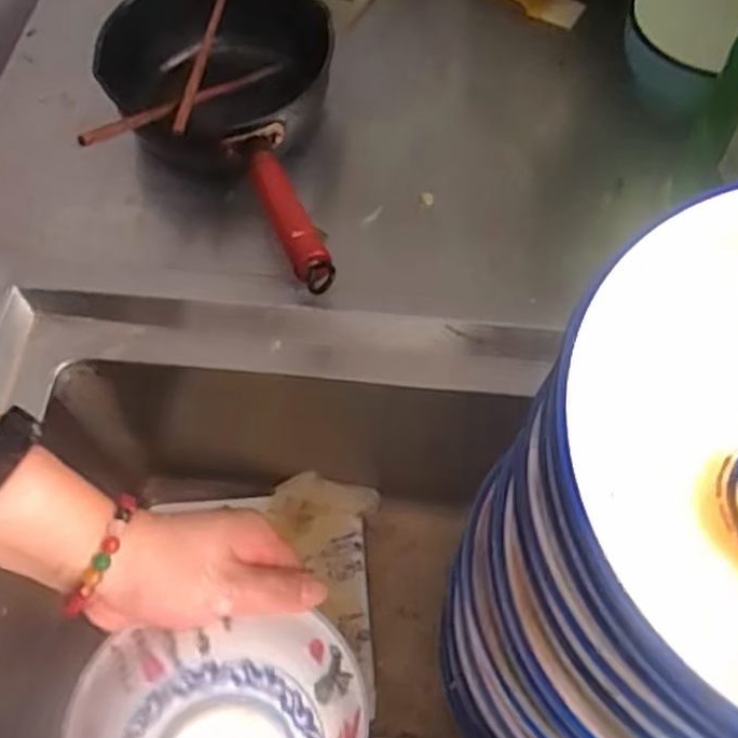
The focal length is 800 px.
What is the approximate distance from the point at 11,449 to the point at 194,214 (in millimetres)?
313

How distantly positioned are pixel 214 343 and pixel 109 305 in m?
0.081

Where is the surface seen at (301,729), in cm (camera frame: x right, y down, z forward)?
(-3.2, 16.9, 39.4)

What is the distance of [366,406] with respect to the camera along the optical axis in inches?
27.46

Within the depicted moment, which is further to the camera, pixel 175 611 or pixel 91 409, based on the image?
pixel 91 409

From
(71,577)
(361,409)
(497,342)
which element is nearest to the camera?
(71,577)

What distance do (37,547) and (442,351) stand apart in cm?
28.0

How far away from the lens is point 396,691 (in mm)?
707

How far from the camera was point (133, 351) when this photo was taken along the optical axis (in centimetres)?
55.4

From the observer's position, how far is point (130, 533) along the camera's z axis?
0.394m

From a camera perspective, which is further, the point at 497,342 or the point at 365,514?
the point at 365,514

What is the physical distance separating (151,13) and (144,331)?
12.08 inches

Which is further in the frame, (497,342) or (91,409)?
(91,409)

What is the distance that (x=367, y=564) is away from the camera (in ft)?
2.401

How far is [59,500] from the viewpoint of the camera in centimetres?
38.5

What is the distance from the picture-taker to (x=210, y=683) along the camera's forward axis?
1.274ft

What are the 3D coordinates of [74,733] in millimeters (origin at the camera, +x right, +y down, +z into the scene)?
(-145, 177, 411)

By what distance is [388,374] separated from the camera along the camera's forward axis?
0.549 metres

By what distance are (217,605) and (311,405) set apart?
303 mm

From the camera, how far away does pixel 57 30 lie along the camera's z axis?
738 mm

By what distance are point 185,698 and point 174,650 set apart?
0.024m

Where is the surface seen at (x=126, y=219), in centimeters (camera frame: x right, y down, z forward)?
(-19.4, -12.2, 63.3)

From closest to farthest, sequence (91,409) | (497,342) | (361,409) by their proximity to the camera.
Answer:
1. (497,342)
2. (91,409)
3. (361,409)
